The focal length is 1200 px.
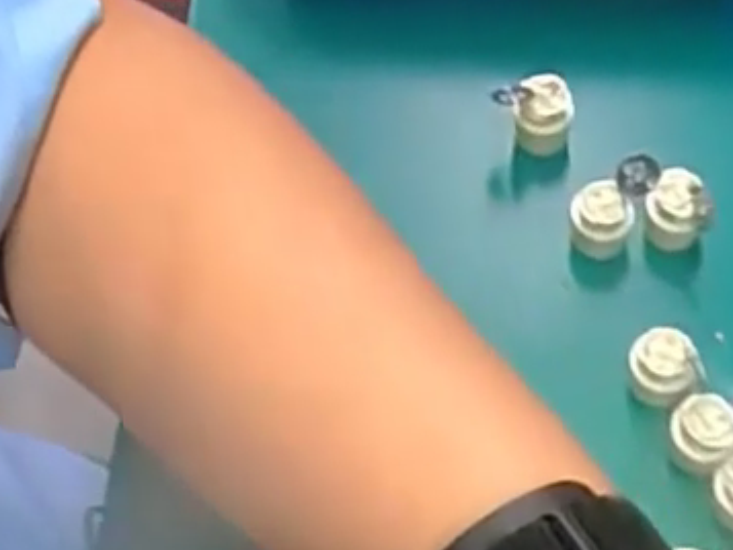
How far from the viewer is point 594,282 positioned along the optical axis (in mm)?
436

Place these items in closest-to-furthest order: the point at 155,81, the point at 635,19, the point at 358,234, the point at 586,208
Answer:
the point at 358,234 → the point at 155,81 → the point at 586,208 → the point at 635,19

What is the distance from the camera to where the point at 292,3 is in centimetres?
49.5

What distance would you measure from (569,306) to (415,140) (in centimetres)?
12.2

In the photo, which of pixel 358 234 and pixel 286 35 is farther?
pixel 286 35

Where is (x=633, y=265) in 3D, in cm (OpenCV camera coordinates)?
(9.8, -0.3, 42.9)

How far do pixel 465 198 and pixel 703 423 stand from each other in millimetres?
198

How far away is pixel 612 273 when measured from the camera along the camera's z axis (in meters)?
0.433

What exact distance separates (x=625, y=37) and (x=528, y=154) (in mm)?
70

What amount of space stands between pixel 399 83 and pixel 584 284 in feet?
0.421

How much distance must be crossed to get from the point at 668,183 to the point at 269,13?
0.613 ft

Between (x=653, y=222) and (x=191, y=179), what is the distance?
19.2 centimetres

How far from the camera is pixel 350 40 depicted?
0.499 m

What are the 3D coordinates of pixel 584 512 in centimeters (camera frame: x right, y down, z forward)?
(4.0, 4.4, 21.6)

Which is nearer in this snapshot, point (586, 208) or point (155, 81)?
point (155, 81)

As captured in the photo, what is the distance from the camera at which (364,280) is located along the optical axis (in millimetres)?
266

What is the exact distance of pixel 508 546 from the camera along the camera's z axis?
21.3cm

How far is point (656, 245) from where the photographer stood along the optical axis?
0.420m

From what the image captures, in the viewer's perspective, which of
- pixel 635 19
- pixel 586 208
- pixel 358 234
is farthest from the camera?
pixel 635 19

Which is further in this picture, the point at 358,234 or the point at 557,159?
the point at 557,159

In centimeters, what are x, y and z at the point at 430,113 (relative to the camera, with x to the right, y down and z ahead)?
(2.8, -6.9, 51.4)

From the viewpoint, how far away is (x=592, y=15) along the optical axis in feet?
1.556

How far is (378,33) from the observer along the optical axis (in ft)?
1.626
